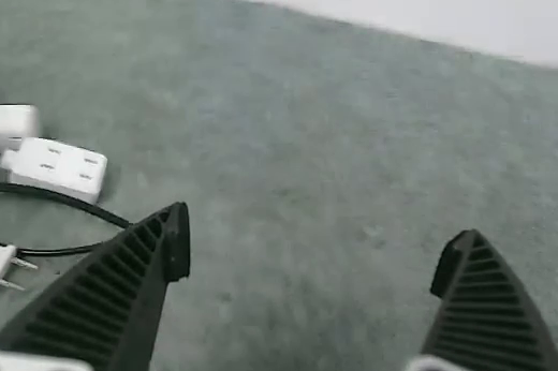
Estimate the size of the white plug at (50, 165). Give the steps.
Actual span ≈ 6.3 cm
Endpoints: (3, 153), (102, 180)
Span in the image = √((102 − 3)² + (180 − 153)²) = 103 px
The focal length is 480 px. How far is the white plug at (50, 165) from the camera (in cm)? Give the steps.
Depth = focal length × actual span / span in the image = 480 × 6.3 / 103 = 29.4 cm
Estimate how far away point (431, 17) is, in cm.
47.8
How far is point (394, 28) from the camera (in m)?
0.486
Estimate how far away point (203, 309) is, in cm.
25.7
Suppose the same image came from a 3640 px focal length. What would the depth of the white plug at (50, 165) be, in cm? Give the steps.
Depth = focal length × actual span / span in the image = 3640 × 6.3 / 103 = 222.6 cm
